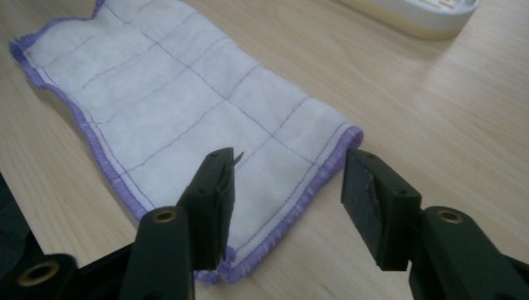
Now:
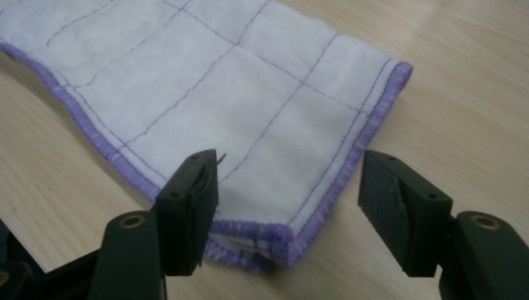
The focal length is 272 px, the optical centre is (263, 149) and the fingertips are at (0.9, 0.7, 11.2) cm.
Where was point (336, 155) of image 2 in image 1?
[289, 198]
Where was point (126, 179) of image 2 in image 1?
[122, 199]
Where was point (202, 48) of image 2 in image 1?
[199, 100]
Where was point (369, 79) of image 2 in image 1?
[325, 137]
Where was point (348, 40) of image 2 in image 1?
[316, 103]
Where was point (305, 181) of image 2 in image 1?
[259, 217]
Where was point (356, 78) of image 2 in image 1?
[315, 135]
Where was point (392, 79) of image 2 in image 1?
[342, 139]
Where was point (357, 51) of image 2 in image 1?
[320, 113]
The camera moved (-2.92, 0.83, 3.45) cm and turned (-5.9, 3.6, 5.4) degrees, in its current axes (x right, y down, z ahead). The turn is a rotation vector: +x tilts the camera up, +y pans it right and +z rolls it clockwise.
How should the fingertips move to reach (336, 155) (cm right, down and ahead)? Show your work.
Same point in image 1: (289, 198)
Lens distortion: small
Corrected for the turn = (289, 198) rotated by (5.9, -3.6, -5.4) degrees = (275, 168)
Parallax in x = 275 - 336 = -61 px
Pixels from centre = 275 - 263 = 12 px
Depth = (focal length * move right - pixels from centre * move ahead) / parallax = (272 * (-2.92) - 12 * 3.45) / (-61) = (-794.24 - 41.4) / (-61) = -835.64 / (-61) = 13.7 cm
Right of the camera = (x - centre x) * depth / focal length = (336 - 263) * 13.7 / 272 = 3.7 cm
Down from the camera = (y - centre y) * depth / focal length = (155 - 149) * 13.7 / 272 = 0.3 cm
Offset = (right, down, depth) - fingertips = (3.7, 0.3, 13.7) - (0.9, 0.7, 11.2) = (2.8, -0.4, 2.5) cm
Is that point where the fingertips would close? no
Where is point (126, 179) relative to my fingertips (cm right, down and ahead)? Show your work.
Same point in image 1: (122, 199)
Lens distortion: small
Corrected for the turn = (122, 199) rotated by (5.9, -3.6, -5.4) degrees = (106, 186)
Parallax in x = 106 - 126 = -20 px
Pixels from centre = 106 - 263 = -157 px
Depth = (focal length * move right - pixels from centre * move ahead) / parallax = (272 * (-2.92) - (-157) * 3.45) / (-20) = (-794.24 - (-541.65)) / (-20) = -252.59 / (-20) = 12.6 cm
Right of the camera = (x - centre x) * depth / focal length = (126 - 263) * 12.6 / 272 = -6.3 cm
Down from the camera = (y - centre y) * depth / focal length = (179 - 149) * 12.6 / 272 = 1.4 cm
Offset = (right, down, depth) - fingertips = (-6.3, 1.4, 12.6) - (0.9, 0.7, 11.2) = (-7.2, 0.7, 1.4) cm
Is that point where the fingertips would close? no
